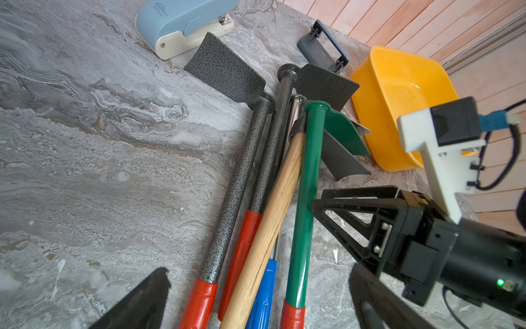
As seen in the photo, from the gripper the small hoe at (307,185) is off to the right.
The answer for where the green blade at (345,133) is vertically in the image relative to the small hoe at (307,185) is up.
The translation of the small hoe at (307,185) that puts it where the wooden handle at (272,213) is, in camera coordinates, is 41 mm to the left, 28 mm down and 9 mm back.
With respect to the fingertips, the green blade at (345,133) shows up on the right side of the frame.
